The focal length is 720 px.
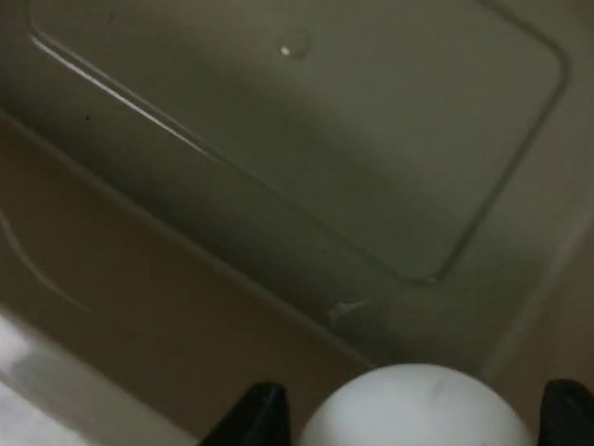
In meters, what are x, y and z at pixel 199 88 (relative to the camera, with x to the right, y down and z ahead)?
(-0.036, -0.051, 0.286)

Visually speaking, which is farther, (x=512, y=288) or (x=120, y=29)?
(x=120, y=29)

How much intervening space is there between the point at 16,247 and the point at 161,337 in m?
0.049

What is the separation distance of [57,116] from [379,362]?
15.4 cm

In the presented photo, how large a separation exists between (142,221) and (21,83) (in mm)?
71

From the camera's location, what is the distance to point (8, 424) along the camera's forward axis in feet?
0.936

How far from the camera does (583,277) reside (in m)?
0.250

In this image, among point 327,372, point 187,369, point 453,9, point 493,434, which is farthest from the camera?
point 453,9

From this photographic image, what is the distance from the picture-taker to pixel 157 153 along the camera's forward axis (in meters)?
0.285

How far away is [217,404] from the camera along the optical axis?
0.656ft

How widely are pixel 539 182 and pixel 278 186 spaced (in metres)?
0.099

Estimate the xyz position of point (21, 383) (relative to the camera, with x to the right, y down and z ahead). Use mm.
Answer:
(-67, 40, 187)

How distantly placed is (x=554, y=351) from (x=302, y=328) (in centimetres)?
9.2

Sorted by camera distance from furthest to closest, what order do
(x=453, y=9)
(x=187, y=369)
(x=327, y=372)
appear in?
1. (x=453, y=9)
2. (x=327, y=372)
3. (x=187, y=369)

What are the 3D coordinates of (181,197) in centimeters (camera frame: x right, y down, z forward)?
(-4.3, -1.0, 28.3)

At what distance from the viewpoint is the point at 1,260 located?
21.3cm

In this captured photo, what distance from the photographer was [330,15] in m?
0.283

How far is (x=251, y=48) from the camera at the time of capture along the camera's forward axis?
0.934 ft

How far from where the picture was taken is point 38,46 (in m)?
0.296

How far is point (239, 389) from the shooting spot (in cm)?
21.3

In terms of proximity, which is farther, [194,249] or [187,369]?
[194,249]
